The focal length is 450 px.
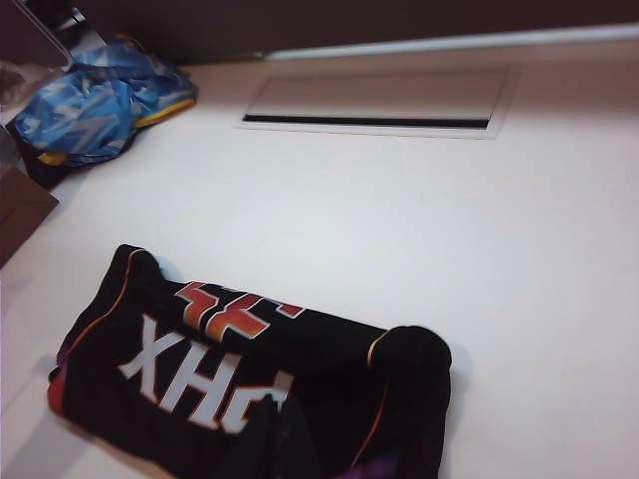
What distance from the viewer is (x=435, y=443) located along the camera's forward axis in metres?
0.330

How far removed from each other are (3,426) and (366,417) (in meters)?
0.442

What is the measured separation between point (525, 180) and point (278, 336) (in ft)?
0.918

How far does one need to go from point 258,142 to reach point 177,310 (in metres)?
0.287

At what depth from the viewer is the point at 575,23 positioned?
49.8 cm

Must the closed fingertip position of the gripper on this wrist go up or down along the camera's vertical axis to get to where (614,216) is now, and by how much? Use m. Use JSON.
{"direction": "up", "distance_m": 0.056}

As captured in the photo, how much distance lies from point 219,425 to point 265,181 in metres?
0.306

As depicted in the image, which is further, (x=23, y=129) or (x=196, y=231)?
(x=23, y=129)

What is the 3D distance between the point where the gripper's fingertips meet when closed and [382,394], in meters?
0.295

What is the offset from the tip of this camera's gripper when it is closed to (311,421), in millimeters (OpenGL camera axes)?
(-3, -117, -285)

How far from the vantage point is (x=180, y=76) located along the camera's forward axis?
801 millimetres

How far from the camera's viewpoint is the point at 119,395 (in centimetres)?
47.3

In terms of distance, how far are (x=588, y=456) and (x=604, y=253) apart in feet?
0.524

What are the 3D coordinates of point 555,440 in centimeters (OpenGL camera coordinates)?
(15.9, -14.0, -31.5)

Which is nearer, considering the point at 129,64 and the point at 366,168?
the point at 366,168

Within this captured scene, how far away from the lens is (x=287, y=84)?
2.319 ft

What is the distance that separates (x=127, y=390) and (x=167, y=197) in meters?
0.288

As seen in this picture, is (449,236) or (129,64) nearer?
(449,236)

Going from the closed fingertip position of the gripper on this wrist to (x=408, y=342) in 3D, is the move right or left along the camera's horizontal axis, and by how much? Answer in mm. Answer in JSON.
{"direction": "right", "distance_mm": 71}

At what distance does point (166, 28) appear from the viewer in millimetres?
804

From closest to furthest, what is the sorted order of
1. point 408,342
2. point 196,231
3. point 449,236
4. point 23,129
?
1. point 408,342
2. point 449,236
3. point 196,231
4. point 23,129

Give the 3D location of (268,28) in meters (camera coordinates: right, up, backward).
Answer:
(-0.088, 0.323, -0.702)

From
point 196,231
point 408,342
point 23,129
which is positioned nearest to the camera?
point 408,342

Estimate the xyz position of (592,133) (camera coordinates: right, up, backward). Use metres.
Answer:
(0.260, 0.102, -0.443)

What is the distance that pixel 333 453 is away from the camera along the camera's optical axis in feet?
1.171

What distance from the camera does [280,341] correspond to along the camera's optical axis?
40.4cm

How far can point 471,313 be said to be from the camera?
388 millimetres
